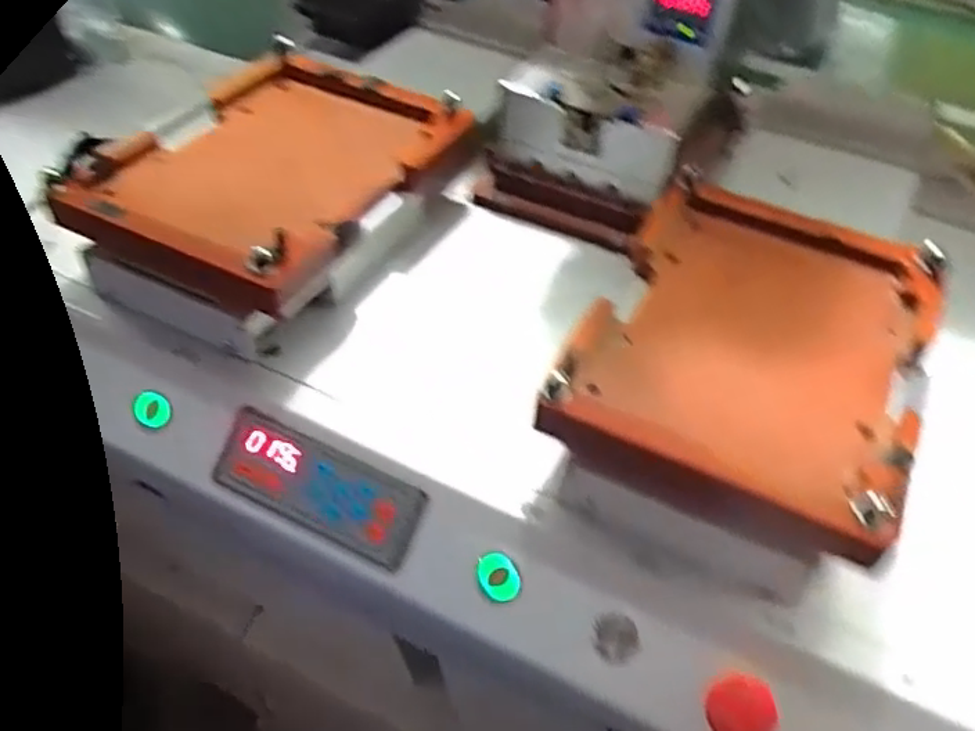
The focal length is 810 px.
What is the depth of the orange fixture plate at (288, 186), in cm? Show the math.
Endpoints: (46, 199), (475, 122)
Physical size ≈ 27.2 cm
Size in the image = √((475 - 46)² + (199 - 122)²) = 436 px
Distance from the camera = focal length · physical size / size in the image = 810 · 27.2 / 436 = 50.5 cm
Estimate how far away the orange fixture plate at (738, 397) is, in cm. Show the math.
Endpoints: (564, 343), (916, 447)
Physical size ≈ 18.8 cm
Size in the image = √((916 - 564)² + (447 - 343)²) = 367 px
Distance from the camera = focal length · physical size / size in the image = 810 · 18.8 / 367 = 41.5 cm
